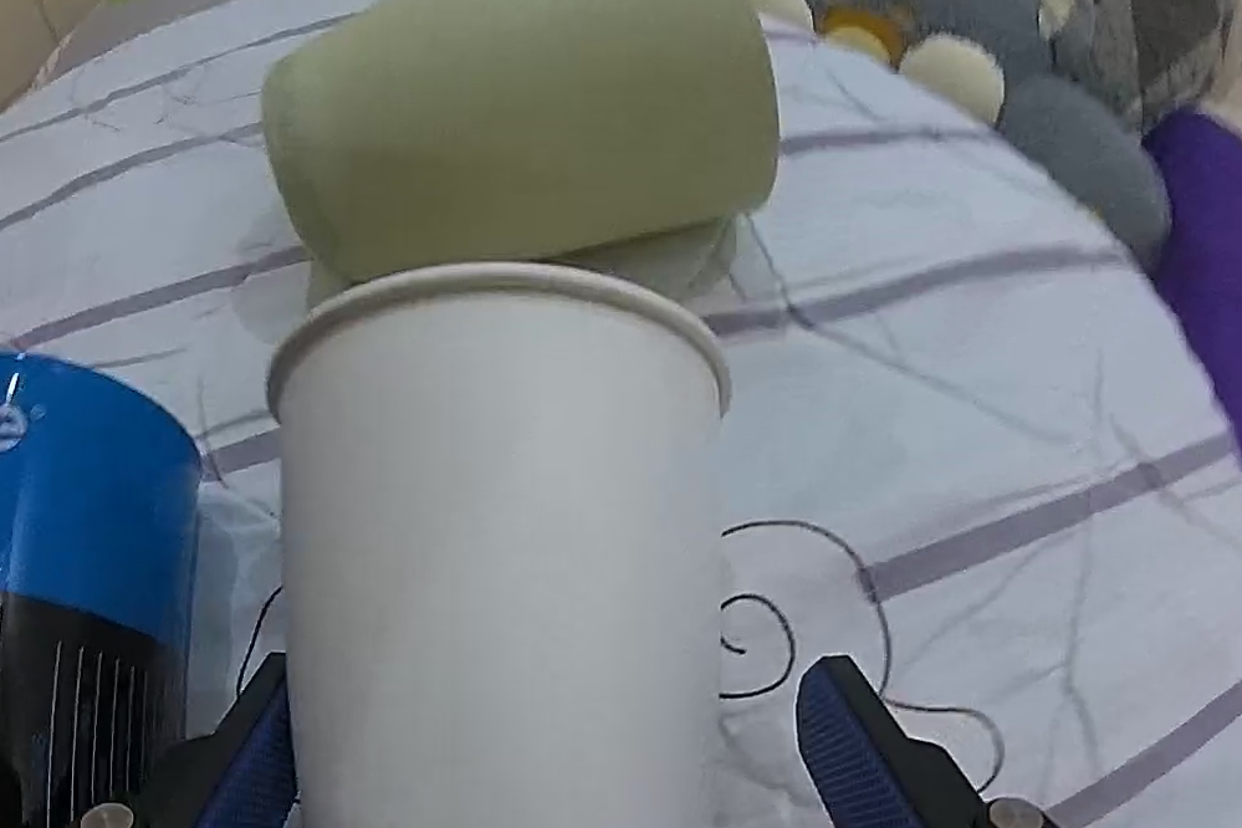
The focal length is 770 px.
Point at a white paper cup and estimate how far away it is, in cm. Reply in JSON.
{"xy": [496, 439], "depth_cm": 8.8}
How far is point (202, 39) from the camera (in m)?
0.26
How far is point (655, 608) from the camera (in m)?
0.09
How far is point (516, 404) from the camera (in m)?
0.09
